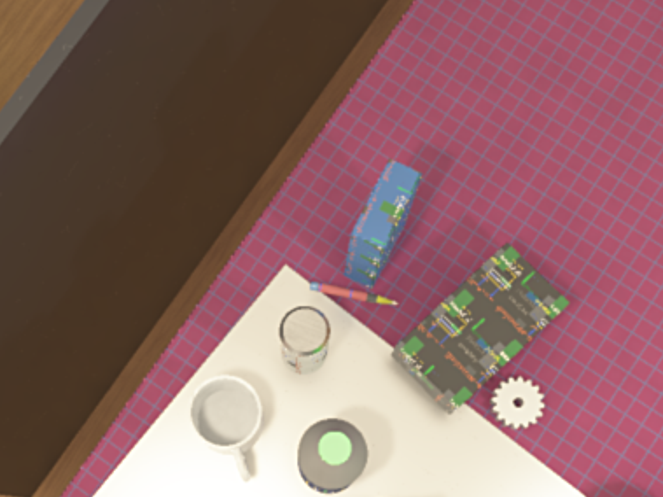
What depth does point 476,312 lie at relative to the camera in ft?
3.872

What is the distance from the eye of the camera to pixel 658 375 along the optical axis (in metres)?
1.234

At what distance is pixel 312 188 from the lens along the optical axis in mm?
1281

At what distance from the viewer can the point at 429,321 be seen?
117.6 cm

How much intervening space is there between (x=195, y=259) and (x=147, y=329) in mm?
154

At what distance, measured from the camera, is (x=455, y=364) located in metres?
1.164

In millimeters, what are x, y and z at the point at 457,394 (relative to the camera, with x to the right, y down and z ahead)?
(135, 158, 1155)

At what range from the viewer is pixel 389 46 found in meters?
1.331

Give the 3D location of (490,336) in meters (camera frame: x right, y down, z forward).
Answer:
(0.172, 0.097, 1.173)

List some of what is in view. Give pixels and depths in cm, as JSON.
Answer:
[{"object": "bottle", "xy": [331, 455], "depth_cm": 98.7}, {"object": "can", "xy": [305, 340], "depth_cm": 109.4}]

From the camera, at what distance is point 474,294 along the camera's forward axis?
1185 millimetres

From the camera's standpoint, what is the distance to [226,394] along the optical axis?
3.956 ft
